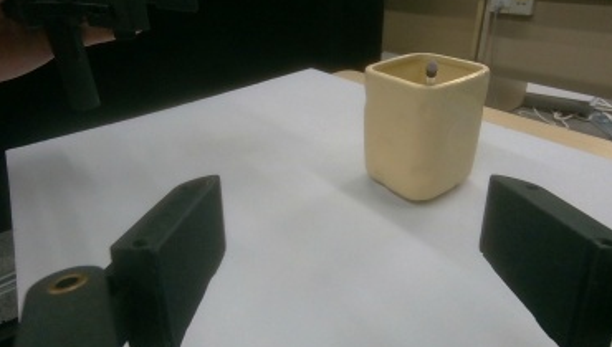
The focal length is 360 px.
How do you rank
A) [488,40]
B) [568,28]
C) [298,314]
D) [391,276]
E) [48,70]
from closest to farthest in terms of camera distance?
[298,314] < [391,276] < [48,70] < [568,28] < [488,40]

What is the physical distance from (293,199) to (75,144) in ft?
1.068

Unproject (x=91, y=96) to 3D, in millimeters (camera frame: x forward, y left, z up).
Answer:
(327, 191, 69)

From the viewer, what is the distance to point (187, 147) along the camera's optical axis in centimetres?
44.9

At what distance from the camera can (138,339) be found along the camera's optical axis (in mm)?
72

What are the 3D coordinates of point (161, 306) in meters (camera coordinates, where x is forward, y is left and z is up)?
(0.070, 0.028, -0.025)

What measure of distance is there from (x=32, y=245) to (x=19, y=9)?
194mm

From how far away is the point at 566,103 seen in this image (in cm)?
177.8

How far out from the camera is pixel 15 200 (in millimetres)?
376

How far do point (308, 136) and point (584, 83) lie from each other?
140.3 cm

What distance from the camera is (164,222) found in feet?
0.248

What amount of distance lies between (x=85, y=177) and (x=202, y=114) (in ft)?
0.606

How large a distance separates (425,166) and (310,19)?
948 millimetres

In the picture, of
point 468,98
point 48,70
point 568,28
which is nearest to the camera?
point 468,98

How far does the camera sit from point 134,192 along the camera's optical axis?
37.4 centimetres

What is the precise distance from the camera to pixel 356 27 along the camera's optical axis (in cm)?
123.6

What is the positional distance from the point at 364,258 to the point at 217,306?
0.360 ft

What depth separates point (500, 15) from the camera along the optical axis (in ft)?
4.659

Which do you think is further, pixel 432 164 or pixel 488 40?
pixel 488 40

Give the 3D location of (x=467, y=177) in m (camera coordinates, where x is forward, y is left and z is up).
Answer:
(0.331, -0.151, -0.004)

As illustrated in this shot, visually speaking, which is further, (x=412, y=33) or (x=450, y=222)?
(x=412, y=33)

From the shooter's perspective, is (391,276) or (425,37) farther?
(425,37)

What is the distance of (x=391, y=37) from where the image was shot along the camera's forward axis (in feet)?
6.018
